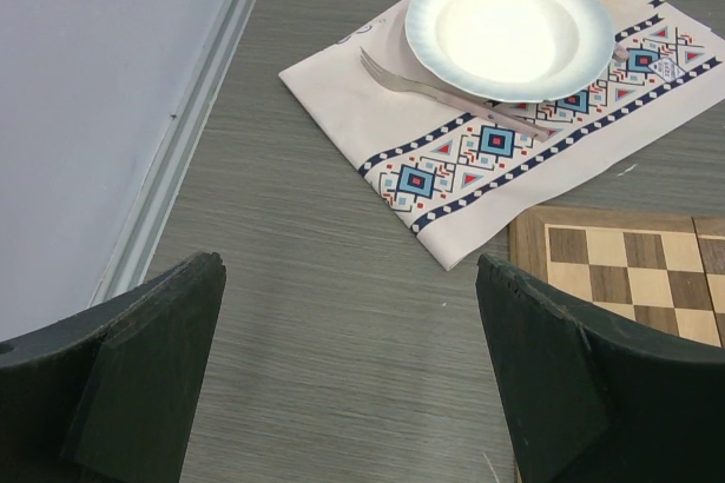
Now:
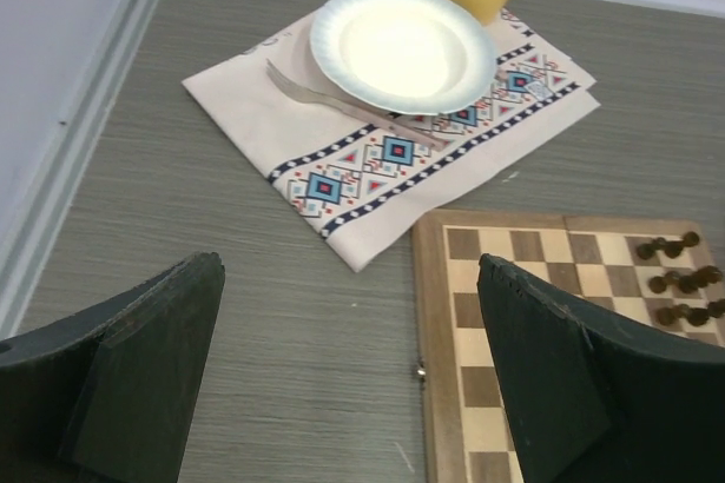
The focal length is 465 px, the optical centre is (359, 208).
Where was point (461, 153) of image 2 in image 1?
[569, 144]
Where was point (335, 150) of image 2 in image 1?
[429, 141]
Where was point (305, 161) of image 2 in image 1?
[398, 153]
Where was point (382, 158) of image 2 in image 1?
[479, 149]
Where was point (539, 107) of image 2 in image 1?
[666, 89]
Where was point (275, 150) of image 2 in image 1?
[367, 141]
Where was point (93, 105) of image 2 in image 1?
[199, 99]
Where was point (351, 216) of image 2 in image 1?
[444, 211]
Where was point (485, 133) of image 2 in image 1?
[598, 121]
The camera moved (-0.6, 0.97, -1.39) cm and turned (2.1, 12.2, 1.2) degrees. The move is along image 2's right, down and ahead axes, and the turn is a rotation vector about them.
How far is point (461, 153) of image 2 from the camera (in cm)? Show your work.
Same point in image 1: (569, 144)
Lens distortion: small
Corrected for the turn = (569, 144) rotated by (-2.1, -12.2, -1.2) degrees = (457, 162)
Disparity in y = 162 - 153 = 9 px, too small to triangulate
Depth by eye ≈ 49.0 cm
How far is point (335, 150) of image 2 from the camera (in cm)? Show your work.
Same point in image 1: (429, 141)
Lens distortion: small
Corrected for the turn = (429, 141) rotated by (-2.1, -12.2, -1.2) degrees = (328, 158)
Disparity in y = 158 - 150 = 8 px, too small to triangulate
Depth by eye ≈ 47.4 cm
